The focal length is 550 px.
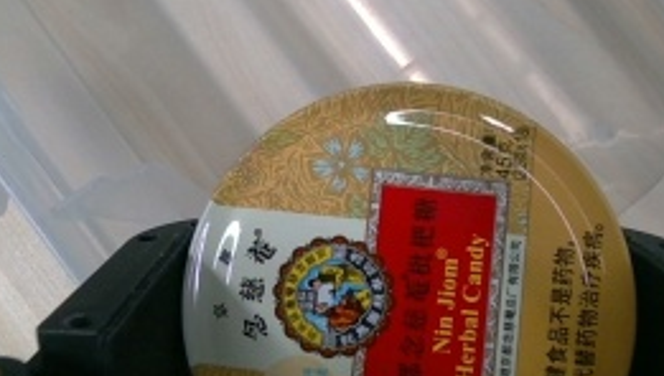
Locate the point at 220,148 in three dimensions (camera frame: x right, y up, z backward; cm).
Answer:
(-4.2, 1.5, -21.0)

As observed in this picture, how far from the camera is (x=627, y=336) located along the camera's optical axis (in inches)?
3.09

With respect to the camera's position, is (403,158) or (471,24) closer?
(403,158)

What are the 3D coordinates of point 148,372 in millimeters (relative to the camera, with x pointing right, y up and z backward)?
(-25, -25, -75)

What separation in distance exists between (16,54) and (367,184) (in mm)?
186

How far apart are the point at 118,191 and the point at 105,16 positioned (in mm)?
68

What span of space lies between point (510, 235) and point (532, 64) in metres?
0.158

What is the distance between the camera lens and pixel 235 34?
0.706 ft

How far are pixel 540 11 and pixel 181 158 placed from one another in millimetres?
151

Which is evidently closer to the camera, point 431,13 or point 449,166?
point 449,166

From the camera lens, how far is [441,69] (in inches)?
8.51

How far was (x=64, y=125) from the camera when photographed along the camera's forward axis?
20.9cm

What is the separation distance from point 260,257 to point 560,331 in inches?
1.77

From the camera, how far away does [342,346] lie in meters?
0.080

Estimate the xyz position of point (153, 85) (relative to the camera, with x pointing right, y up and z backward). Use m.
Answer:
(-0.067, 0.039, -0.212)

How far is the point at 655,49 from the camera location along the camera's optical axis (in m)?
0.220

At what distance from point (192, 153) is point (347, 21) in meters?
0.078

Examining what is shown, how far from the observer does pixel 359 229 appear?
8.1 centimetres

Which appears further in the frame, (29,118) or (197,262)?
(29,118)

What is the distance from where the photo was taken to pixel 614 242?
80 millimetres

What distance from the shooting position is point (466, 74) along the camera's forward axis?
21.6 cm
